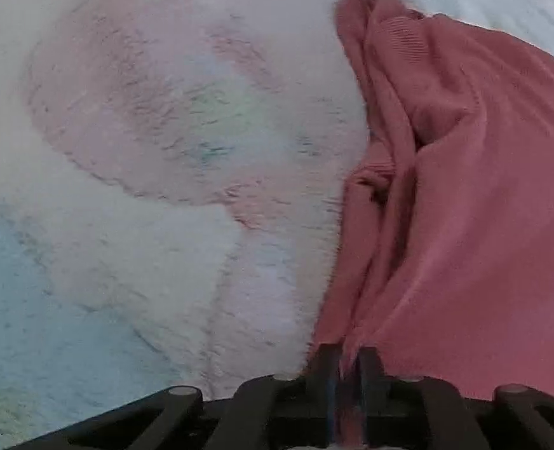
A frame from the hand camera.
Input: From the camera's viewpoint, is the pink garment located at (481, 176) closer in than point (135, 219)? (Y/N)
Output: N
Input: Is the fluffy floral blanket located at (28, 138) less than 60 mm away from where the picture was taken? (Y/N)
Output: N
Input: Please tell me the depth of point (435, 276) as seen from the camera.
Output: 160 mm
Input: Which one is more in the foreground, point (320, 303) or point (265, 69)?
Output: point (320, 303)
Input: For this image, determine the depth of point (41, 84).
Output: 149 mm
